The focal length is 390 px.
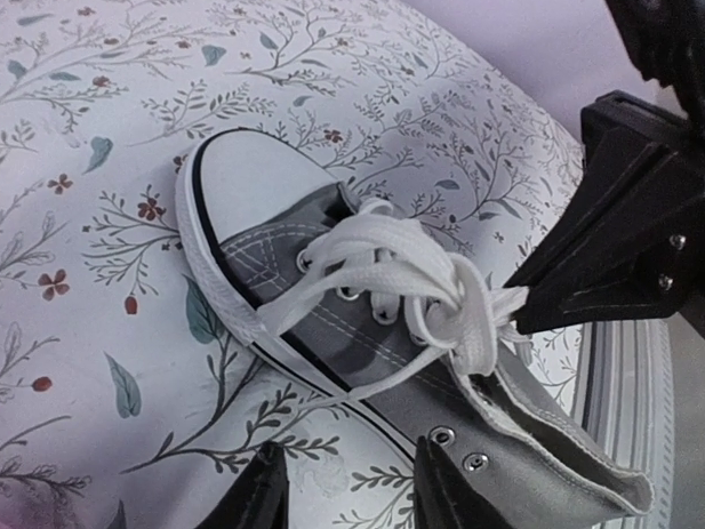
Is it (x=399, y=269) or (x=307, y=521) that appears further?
(x=307, y=521)

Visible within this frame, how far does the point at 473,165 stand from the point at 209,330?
0.855 ft

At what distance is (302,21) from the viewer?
0.34 m

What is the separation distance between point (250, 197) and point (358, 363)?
0.07 m

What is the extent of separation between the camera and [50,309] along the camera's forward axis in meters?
0.12

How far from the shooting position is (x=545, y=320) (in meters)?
0.12

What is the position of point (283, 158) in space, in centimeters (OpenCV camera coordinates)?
(-2.9, -4.5, 16.0)

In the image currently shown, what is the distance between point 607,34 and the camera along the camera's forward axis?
453 mm

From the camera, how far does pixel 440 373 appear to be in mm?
130

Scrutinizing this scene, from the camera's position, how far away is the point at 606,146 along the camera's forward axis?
0.12 m

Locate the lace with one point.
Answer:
[409, 266]

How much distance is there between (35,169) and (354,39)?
32.9 centimetres

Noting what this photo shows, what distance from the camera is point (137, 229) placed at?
15.8 cm

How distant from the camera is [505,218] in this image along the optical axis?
0.976ft

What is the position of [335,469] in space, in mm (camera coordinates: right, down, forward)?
(-7, 83, 143)

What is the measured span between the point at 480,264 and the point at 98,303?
0.22m

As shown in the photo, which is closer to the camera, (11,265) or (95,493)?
(95,493)

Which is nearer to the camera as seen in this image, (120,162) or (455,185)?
(120,162)
